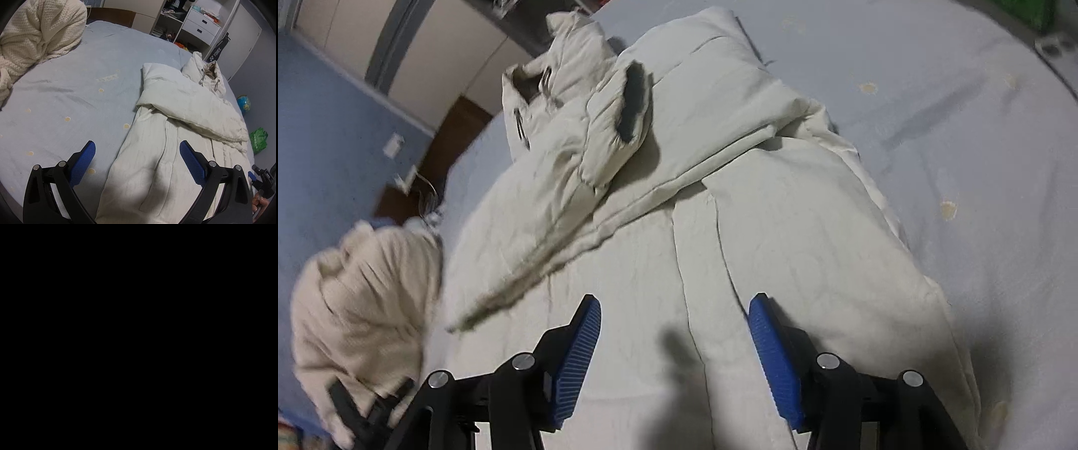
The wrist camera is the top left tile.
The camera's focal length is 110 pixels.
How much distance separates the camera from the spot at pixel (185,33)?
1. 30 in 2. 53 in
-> 2. 53 in
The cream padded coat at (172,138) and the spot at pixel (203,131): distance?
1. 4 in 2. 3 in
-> 1. 4 in
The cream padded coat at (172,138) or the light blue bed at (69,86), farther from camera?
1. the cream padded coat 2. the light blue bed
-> 2. the light blue bed
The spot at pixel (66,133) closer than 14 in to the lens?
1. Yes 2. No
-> 1. Yes
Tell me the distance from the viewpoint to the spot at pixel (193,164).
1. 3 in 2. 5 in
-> 1. 3 in
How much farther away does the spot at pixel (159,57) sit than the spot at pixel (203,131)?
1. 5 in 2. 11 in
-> 2. 11 in
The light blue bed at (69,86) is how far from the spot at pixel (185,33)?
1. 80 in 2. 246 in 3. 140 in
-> 1. 80 in
